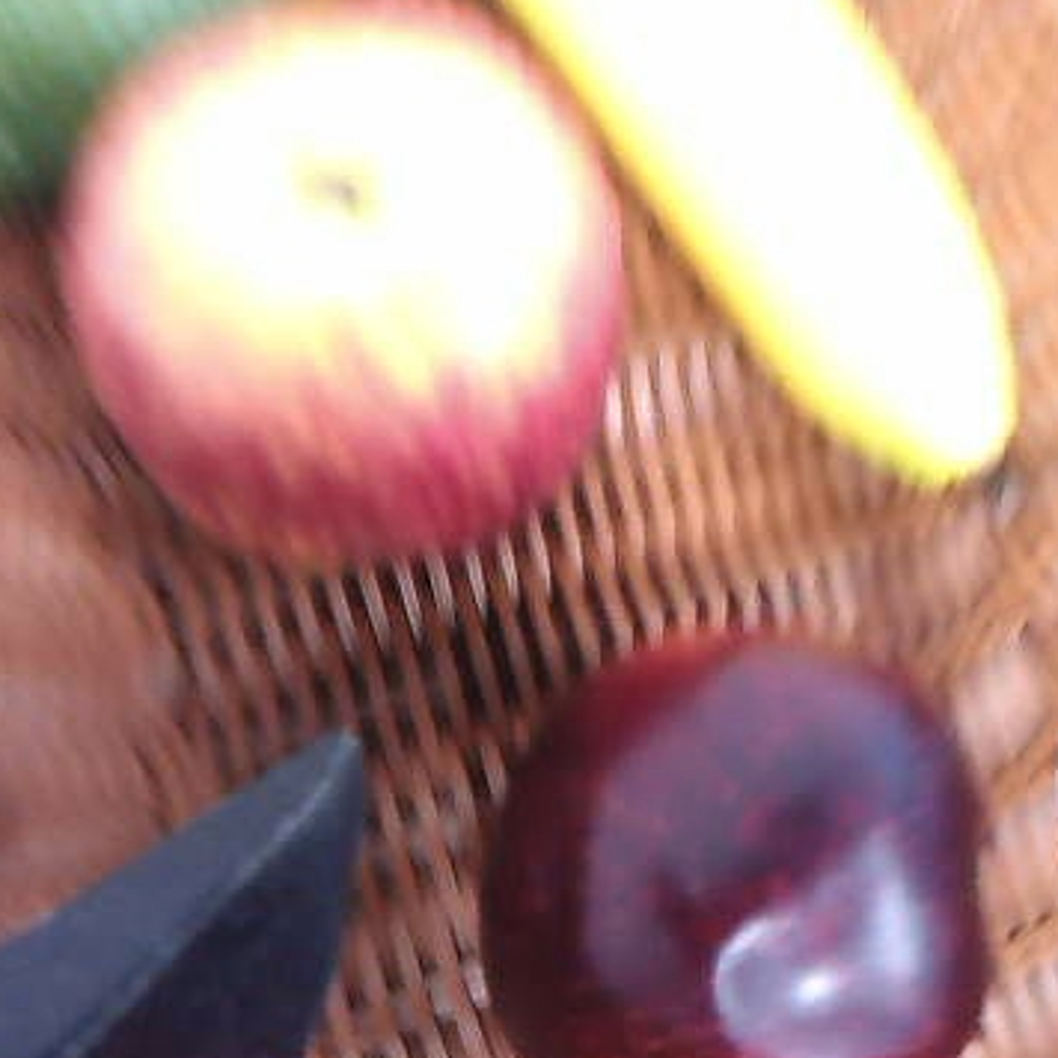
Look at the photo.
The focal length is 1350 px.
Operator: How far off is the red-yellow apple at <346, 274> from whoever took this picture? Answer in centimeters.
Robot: About 15.3 centimeters
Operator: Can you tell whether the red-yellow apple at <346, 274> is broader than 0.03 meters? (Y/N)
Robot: Y
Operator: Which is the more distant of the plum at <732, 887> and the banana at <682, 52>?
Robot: The banana
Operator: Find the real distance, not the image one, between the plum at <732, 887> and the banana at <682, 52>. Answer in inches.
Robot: About 4.5 inches
